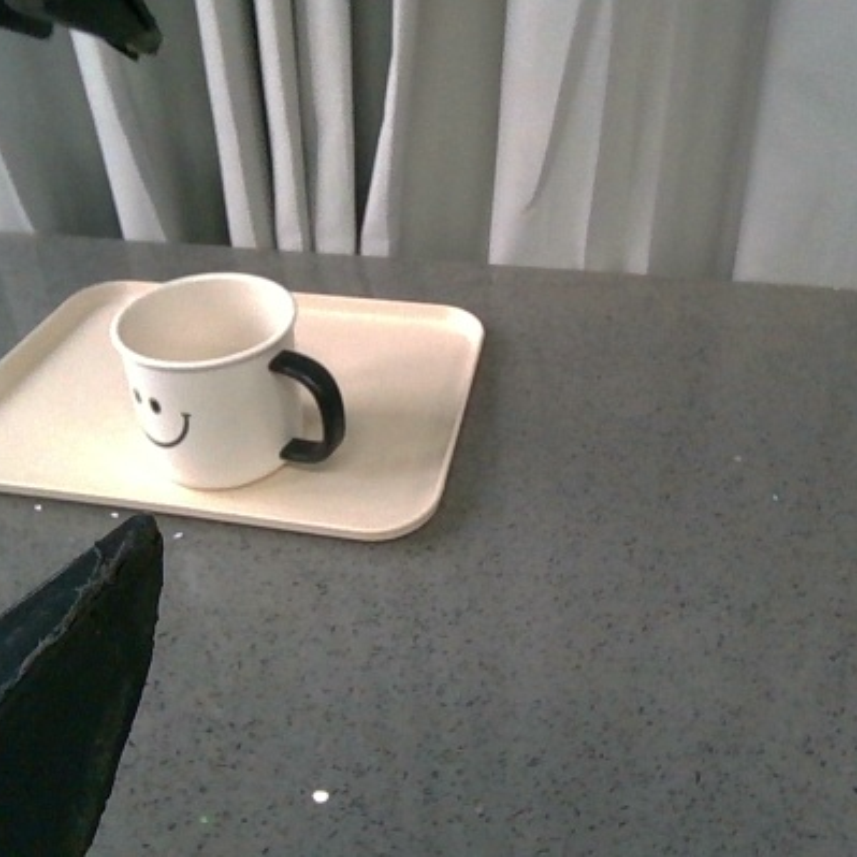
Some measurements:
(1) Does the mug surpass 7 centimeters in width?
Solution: Yes.
